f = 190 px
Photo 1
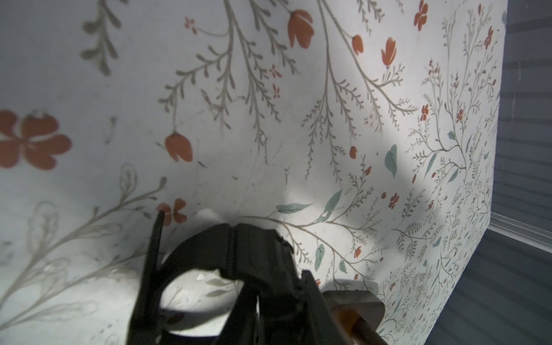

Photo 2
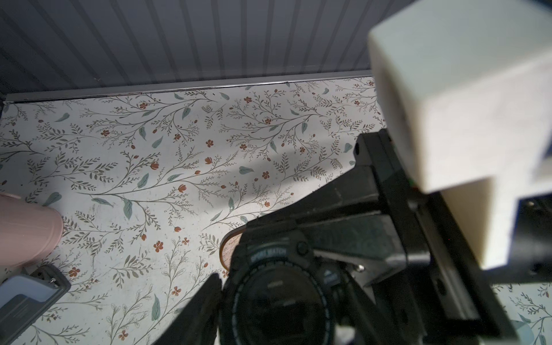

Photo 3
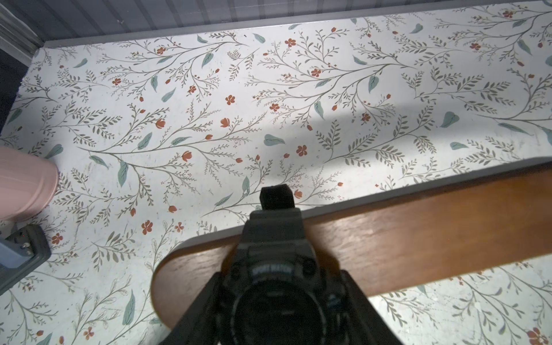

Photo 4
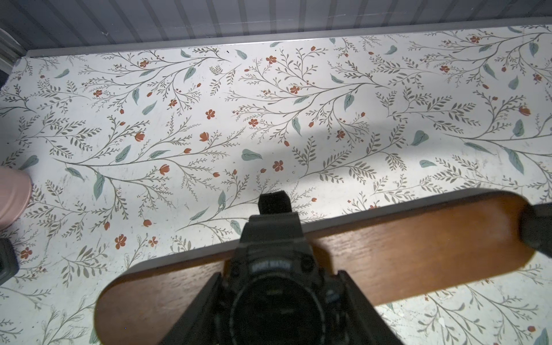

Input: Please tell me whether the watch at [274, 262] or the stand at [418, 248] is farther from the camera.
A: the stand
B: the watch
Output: A
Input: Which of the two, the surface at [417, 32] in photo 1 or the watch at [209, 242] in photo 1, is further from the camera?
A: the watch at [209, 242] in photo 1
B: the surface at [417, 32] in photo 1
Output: B
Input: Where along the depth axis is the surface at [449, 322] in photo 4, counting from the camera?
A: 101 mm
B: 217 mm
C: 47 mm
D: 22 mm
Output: B
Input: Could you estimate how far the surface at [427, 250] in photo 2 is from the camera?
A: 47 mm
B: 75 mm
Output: B
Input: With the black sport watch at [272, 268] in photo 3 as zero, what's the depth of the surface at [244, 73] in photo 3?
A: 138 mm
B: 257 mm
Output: B
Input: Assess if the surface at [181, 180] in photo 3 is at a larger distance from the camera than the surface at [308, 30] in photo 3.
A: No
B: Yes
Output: A
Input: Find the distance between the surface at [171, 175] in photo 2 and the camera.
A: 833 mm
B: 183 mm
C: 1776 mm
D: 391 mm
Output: D
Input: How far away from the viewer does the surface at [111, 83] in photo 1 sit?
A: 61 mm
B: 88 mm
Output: A
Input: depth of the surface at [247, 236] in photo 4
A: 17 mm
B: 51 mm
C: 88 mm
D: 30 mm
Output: C
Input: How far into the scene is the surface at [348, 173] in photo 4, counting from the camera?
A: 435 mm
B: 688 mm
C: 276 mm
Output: C
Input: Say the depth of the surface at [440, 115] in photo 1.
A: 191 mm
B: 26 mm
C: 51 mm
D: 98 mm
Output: A
